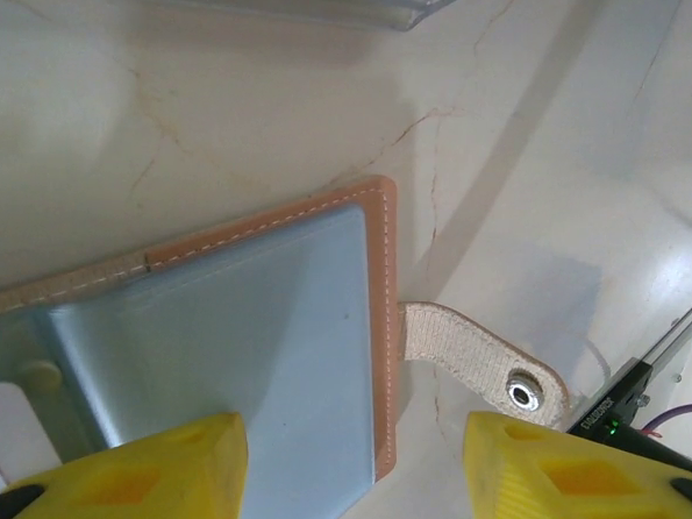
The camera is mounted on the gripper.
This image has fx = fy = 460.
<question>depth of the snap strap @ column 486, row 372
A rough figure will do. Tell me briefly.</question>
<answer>Looks like 123 mm.</answer>
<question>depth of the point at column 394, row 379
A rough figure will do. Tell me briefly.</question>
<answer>Looks like 135 mm.</answer>
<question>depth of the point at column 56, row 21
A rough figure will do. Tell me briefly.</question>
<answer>Looks like 62 mm.</answer>
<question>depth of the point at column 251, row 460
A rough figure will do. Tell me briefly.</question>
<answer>Looks like 102 mm.</answer>
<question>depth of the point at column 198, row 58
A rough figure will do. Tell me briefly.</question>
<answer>Looks like 75 mm.</answer>
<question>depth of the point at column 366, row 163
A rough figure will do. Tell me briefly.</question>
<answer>Looks like 107 mm.</answer>
